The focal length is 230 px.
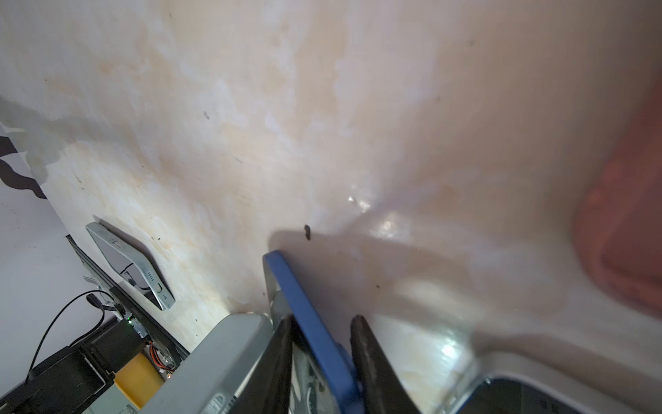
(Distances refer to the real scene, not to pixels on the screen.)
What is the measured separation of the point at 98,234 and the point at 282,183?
0.31 m

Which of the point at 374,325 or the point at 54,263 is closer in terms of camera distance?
the point at 374,325

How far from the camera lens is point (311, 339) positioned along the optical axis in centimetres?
7.7

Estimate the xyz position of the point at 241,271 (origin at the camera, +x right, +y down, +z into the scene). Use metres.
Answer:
(-0.050, 0.042, 0.145)

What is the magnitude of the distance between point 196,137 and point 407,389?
14.7 cm

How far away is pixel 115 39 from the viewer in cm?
11.1

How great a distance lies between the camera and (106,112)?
0.15 metres

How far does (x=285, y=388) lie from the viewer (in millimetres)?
76

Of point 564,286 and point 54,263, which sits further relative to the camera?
point 54,263

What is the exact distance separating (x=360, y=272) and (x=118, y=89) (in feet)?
0.52

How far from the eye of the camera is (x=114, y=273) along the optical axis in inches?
15.91

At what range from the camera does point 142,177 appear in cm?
16.4

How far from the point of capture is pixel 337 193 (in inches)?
3.17

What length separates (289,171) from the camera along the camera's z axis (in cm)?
8.8

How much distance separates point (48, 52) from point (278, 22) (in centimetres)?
20.3

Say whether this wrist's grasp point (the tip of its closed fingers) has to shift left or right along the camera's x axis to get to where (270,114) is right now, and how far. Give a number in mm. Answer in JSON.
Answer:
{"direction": "left", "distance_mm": 19}

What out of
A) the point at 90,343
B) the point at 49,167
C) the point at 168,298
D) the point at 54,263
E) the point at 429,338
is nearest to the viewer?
the point at 429,338

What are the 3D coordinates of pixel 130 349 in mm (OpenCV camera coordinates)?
(-321, 234, 387)

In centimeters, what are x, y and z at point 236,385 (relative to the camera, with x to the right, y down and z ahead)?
(-5.0, 10.0, 13.3)

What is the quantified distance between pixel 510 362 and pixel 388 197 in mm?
58

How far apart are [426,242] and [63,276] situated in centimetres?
85.5

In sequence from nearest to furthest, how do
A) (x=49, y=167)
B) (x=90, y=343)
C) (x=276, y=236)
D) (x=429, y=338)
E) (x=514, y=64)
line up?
(x=514, y=64), (x=429, y=338), (x=276, y=236), (x=49, y=167), (x=90, y=343)

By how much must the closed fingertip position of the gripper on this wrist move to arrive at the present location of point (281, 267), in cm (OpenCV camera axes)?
(-1.9, -2.3, 0.6)

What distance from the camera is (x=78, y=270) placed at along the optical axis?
59.3cm

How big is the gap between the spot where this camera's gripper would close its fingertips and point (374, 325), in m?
0.02

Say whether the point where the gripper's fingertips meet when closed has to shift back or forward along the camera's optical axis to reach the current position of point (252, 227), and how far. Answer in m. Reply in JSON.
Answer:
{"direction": "forward", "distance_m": 0.022}

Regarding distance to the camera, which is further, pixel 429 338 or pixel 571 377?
pixel 429 338
